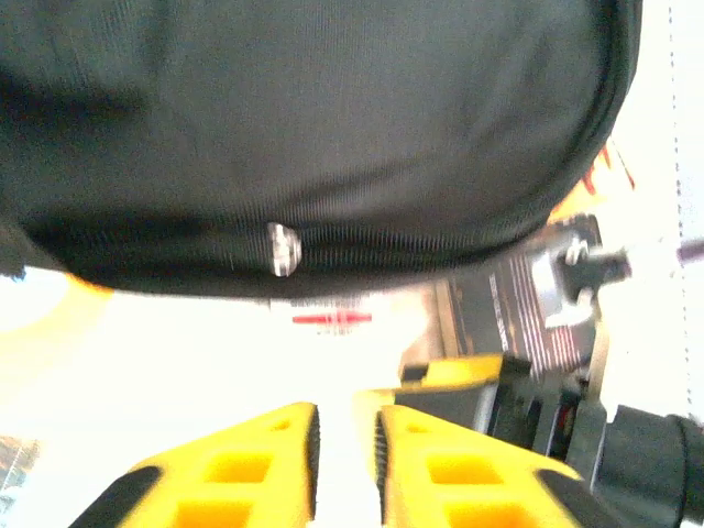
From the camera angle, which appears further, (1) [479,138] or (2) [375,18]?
(1) [479,138]

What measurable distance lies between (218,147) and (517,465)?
3.98 inches

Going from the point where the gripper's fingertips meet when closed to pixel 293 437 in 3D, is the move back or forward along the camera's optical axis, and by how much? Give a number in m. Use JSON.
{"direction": "back", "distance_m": 0.020}

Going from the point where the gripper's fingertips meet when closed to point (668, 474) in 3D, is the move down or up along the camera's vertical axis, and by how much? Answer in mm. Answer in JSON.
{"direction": "down", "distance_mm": 44}

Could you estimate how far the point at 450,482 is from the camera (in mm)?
74

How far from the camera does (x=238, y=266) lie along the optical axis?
0.130 meters

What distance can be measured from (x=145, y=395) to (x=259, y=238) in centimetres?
11.9

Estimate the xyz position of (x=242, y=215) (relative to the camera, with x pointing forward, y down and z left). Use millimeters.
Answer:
(122, -15, 29)

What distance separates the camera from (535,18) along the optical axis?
0.163 m

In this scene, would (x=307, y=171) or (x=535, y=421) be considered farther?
(x=535, y=421)

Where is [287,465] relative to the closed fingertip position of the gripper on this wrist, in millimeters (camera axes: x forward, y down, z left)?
(-28, -4, 9)

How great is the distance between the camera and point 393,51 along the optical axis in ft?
0.458

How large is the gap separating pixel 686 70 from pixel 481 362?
23.71 inches

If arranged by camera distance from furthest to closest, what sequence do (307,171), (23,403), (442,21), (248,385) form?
(248,385) > (23,403) > (442,21) > (307,171)

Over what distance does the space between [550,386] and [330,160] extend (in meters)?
0.115

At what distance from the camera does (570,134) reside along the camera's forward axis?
6.35 inches

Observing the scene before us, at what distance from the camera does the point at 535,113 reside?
0.162 meters

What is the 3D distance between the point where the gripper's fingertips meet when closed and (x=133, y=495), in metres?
0.047

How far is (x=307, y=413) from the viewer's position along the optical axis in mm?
83

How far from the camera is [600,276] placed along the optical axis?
7.09 inches

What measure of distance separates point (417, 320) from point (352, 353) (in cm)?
5.5

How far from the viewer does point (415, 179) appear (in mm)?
149

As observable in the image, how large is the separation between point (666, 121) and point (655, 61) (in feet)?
0.233

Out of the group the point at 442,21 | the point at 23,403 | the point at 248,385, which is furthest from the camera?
the point at 248,385

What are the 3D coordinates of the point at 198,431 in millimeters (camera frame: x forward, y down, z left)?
(211, 80, 72)

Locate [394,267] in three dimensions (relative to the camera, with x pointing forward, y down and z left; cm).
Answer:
(15.0, 0.0, -1.7)

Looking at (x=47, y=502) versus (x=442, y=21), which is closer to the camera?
(x=442, y=21)
